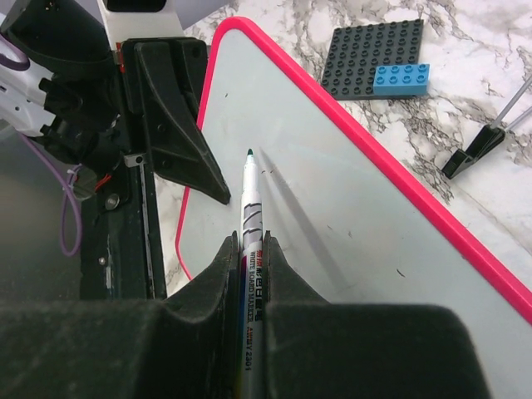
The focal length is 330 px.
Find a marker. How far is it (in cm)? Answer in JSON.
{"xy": [253, 203], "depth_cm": 14.9}
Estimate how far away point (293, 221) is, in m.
0.188
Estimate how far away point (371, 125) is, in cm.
43.2
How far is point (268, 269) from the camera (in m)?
0.109
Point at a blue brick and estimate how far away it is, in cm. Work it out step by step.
Pixel: (394, 79)
Endpoints: (374, 79), (427, 79)
Size in the image = 427 - 374 = 53 px
True size ≈ 6.3 cm
Distance from the camera = focal length × true size / size in the image = 330 × 6.3 / 53 = 39.2 cm
